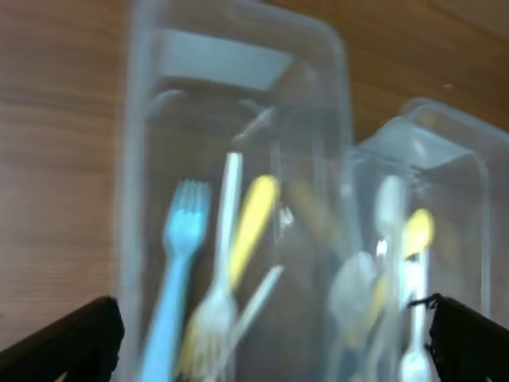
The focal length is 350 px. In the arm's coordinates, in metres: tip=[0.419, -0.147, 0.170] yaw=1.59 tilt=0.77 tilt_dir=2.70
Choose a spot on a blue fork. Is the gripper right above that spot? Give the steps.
Blue fork: at (185, 231)
Going straight down, the gripper lands at: (181, 283)
Gap right in the image: about 0.000 m
Gap up in the image: about 0.039 m
Image right, in the arm's axes = (cos(yaw), sin(yaw)) = (cos(1.59), sin(1.59)) = (-0.019, 1.000)
Image up, in the arm's axes = (-sin(yaw), cos(yaw)) = (-1.000, -0.019)
Move = gap right * image right + gap up * image up = 0.000 * (-0.019, 1.000) + 0.039 * (-1.000, -0.019) = (-0.039, -0.001) m
New position = tip + move = (0.419, -0.147) + (-0.039, -0.001) = (0.380, -0.148) m
Length of the move = sqrt((-0.039)^2 + (-0.001)^2) = 0.039 m
Lined up (within 0.02 m)? 0.039 >= 0.02, so no
